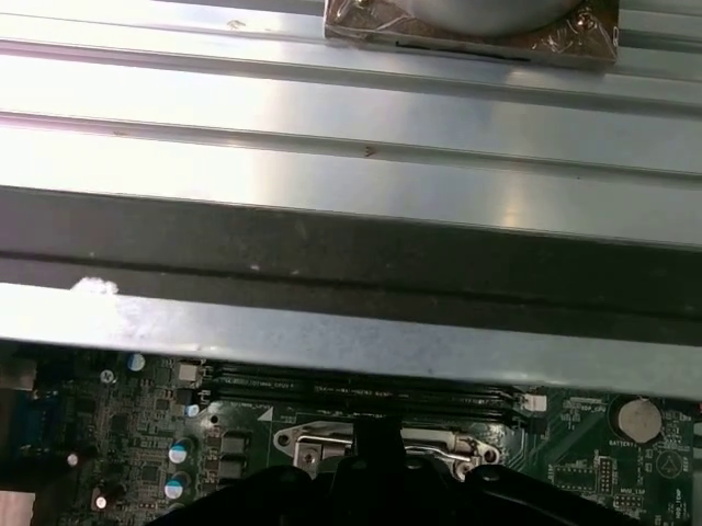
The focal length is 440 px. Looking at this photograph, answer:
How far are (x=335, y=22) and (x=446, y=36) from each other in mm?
60

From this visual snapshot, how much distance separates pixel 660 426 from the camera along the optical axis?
19.9cm

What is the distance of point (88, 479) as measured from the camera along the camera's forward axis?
0.630ft

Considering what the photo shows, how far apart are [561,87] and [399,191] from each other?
0.108 m

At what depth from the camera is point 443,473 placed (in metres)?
0.110

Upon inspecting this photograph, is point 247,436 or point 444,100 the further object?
point 444,100

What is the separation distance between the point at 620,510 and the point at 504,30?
24.2 cm

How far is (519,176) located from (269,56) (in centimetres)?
15.2

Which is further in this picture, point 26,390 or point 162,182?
point 162,182

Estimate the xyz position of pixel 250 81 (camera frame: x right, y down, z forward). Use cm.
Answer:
(-5.3, -10.1, 23.5)

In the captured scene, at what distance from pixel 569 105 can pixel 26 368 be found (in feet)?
0.960

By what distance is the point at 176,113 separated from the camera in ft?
0.765

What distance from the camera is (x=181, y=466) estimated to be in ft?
0.635

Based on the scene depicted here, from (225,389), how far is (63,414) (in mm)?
74

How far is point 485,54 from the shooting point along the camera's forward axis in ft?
0.778

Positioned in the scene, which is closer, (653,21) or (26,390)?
(26,390)

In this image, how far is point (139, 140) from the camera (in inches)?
9.15

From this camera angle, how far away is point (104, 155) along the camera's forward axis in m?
0.231

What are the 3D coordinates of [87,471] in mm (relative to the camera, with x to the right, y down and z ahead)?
(-117, 91, 192)

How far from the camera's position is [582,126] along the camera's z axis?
238 mm

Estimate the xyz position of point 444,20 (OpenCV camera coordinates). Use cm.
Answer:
(5.0, -13.0, 22.6)
